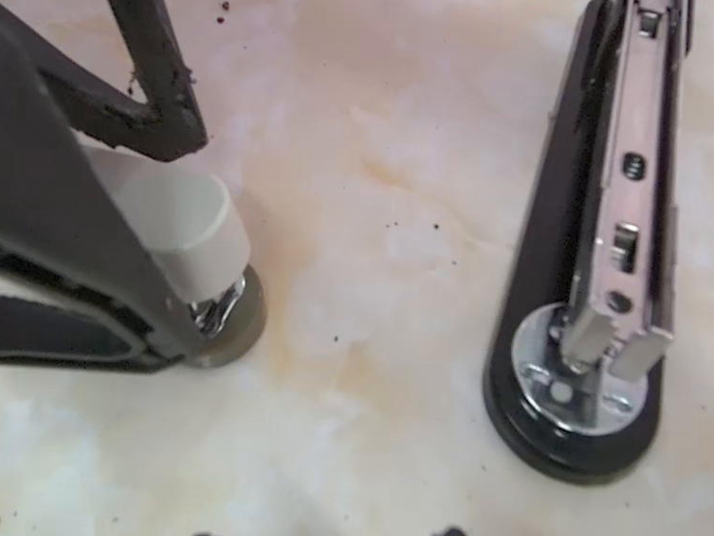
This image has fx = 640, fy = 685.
| the long black stapler at (620, 184) depth estimate | 15 cm |
| the spot at pixel (526, 454) distance to camera | 14 cm |
| the spot at pixel (251, 359) distance from lens | 15 cm |
| the spot at pixel (191, 465) distance from viewpoint | 14 cm |
